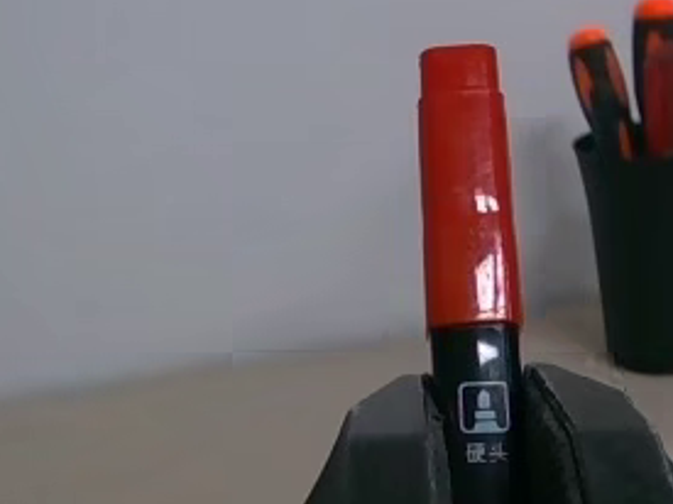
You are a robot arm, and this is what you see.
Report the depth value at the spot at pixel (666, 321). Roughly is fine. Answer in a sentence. From the viewpoint of this photo, the spot at pixel (666, 321) is 50 cm away.
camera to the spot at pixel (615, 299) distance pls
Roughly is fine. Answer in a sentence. Relative to the camera, the spot at pixel (615, 299) sits at a depth of 51 cm.
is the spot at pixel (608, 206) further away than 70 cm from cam no
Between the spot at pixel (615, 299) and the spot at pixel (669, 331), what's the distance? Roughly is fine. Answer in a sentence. distance from the spot at pixel (615, 299) to the spot at pixel (669, 331) is roughly 3 cm
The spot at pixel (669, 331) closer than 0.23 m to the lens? no
